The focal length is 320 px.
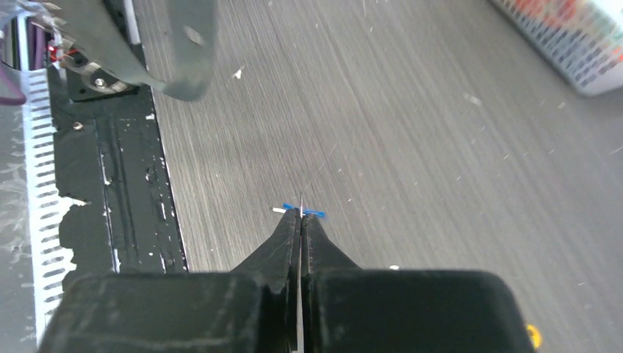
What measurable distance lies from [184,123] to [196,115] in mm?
16

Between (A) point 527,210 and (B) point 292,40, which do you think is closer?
(A) point 527,210

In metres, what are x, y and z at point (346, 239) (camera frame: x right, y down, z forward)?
(0.039, 0.059, 0.321)

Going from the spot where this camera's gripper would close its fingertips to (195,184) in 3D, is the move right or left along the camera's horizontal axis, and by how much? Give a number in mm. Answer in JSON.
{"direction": "left", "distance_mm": 111}

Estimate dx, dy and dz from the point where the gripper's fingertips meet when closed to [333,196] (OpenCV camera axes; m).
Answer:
(0.031, -0.001, 0.186)

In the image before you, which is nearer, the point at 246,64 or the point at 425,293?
the point at 425,293

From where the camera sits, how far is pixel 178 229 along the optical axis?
1.017 ft

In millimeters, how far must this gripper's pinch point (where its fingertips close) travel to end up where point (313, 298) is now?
104

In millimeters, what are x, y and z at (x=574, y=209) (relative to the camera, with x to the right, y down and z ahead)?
(305, 34, 359)

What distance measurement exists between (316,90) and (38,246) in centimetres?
32.0

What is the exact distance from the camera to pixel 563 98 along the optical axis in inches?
16.32

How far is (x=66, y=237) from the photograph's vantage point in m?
0.291

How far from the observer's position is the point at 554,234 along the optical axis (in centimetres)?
34.6

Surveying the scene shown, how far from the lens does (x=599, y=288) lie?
33.1 cm

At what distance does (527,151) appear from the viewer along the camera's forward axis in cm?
38.0

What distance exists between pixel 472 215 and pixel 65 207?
16.25 inches

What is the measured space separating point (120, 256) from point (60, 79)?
21.0 cm

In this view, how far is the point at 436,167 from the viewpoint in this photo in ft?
1.180

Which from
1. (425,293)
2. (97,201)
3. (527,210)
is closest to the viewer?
(425,293)

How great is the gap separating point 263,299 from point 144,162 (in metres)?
0.329

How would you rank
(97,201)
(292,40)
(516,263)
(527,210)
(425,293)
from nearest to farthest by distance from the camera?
(425,293)
(97,201)
(516,263)
(527,210)
(292,40)

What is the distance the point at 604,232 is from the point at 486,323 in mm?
453

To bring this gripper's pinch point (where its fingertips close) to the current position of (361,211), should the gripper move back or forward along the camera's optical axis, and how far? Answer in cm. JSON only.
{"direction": "forward", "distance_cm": 18.3}

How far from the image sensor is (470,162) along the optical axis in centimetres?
36.7

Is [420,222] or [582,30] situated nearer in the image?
[420,222]

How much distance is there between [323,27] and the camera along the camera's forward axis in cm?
41.4

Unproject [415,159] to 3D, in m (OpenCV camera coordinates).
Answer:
(0.122, -0.024, 0.360)
